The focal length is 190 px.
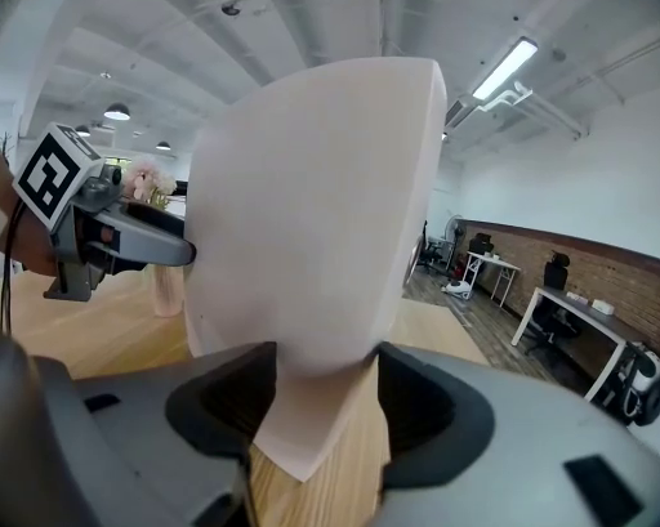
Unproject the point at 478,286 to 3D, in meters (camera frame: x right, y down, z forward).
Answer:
(3.151, 0.533, 3.553)

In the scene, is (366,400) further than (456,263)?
No

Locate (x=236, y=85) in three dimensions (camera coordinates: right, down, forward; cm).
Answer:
(-222.1, -417.7, 326.4)

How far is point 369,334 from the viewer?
7.3 centimetres

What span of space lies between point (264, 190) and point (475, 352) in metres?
0.575

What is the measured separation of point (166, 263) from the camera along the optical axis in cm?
14.7

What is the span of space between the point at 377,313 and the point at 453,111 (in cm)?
359.2

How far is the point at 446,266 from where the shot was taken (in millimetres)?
4686

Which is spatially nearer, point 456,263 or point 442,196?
point 456,263

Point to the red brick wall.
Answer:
(611,276)

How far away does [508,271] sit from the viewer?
2.724 metres

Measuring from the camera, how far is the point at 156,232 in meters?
0.137

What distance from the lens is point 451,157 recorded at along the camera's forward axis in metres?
4.649

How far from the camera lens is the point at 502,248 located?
2.950 metres

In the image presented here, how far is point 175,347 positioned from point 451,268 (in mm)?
5608

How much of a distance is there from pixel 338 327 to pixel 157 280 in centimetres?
38.5

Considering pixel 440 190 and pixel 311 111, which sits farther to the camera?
pixel 440 190

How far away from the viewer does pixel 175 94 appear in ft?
10.340
